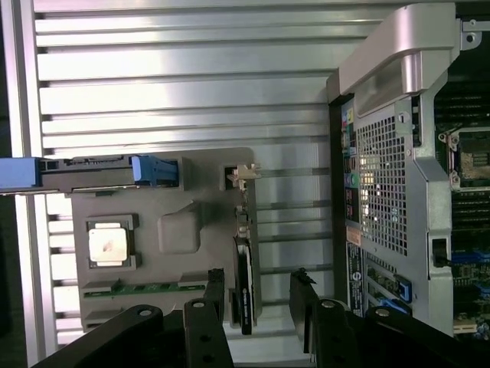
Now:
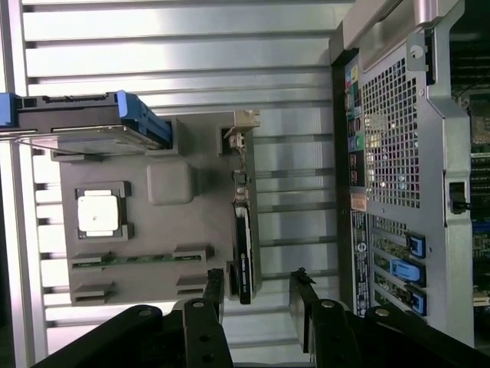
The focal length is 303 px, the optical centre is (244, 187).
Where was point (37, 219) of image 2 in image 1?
[50, 248]
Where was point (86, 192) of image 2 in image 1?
[96, 224]
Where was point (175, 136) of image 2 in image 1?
[181, 173]
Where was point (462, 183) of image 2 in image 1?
[444, 239]
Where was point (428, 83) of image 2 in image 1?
[414, 145]
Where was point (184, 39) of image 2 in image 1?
[189, 78]
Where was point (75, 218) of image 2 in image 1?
[86, 249]
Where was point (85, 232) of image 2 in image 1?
[95, 262]
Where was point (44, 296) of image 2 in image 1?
[56, 321]
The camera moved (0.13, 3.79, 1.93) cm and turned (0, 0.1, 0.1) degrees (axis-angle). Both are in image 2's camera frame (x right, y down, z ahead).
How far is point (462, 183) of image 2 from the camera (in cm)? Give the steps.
Match in image 1: (444, 239)
Lens distortion: small
With the camera's turn undone = (444, 239) rotated by (0, -0.1, -0.1) degrees = (443, 239)
Shift in y = 239 − 183 = 56 px
Pixels from centre = 239 − 187 = 52 px
Depth = (focal length × move down − pixels from centre × move ahead) / shift = (303 × 3.79 − 52 × 1.93) / 56 = (1148.37 − 100.36) / 56 = 1048.01 / 56 = 18.7 cm
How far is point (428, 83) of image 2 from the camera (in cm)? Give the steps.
Match in image 1: (414, 145)
Lens distortion: small
With the camera's turn undone = (414, 145) rotated by (0, -0.1, -0.1) degrees = (413, 145)
Shift in y = 145 − 83 = 62 px
Pixels from centre = 145 − 187 = -42 px
Depth = (focal length × move down − pixels from centre × move ahead) / shift = (303 × 3.79 − (-42) × 1.93) / 62 = (1148.37 − (-81.06)) / 62 = 1229.43 / 62 = 19.8 cm
